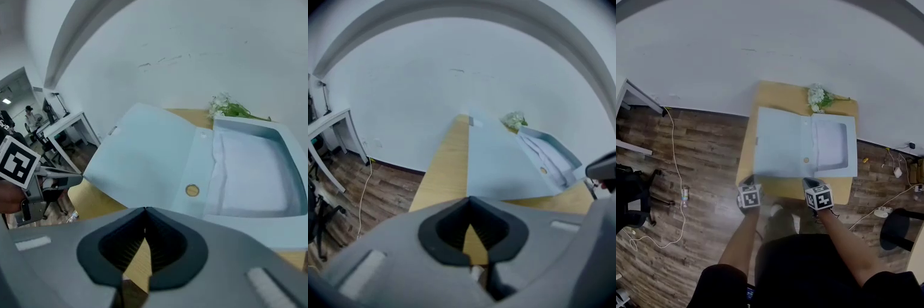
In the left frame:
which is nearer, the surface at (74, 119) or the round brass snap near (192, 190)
It's the round brass snap near (192, 190).
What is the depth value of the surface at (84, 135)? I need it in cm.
Looks like 180.0 centimeters.
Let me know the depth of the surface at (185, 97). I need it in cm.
47.1 centimeters or so.
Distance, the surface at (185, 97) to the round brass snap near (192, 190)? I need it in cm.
43.8 centimeters or so.
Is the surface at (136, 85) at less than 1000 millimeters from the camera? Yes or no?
yes
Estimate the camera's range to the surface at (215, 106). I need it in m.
0.330 meters, roughly.
